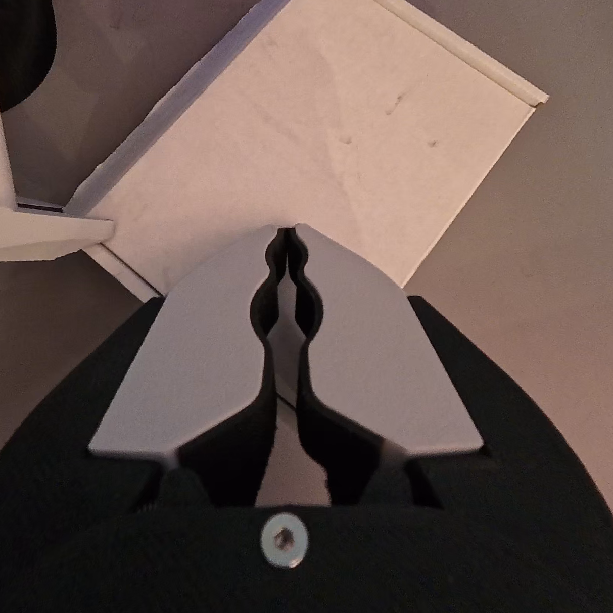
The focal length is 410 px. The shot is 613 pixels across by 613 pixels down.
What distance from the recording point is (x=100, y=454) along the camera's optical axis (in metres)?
0.07

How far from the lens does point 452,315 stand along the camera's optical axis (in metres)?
0.20

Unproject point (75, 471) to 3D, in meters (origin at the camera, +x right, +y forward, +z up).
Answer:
(-0.035, 0.064, -0.024)

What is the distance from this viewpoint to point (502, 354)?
0.654ft

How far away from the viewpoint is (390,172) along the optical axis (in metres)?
0.15

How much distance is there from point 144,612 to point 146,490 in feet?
0.06

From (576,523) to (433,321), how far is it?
0.137ft

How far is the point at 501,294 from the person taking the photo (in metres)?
0.20

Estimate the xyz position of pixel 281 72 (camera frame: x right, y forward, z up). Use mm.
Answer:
(-9, 145, 91)

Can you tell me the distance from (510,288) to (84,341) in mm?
204

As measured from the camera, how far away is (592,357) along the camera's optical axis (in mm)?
201

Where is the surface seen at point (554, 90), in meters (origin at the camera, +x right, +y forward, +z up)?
(0.134, 0.211, 0.119)

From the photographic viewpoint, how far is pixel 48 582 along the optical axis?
0.05 m

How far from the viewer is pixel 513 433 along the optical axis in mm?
71

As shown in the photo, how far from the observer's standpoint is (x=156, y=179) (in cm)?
14.0
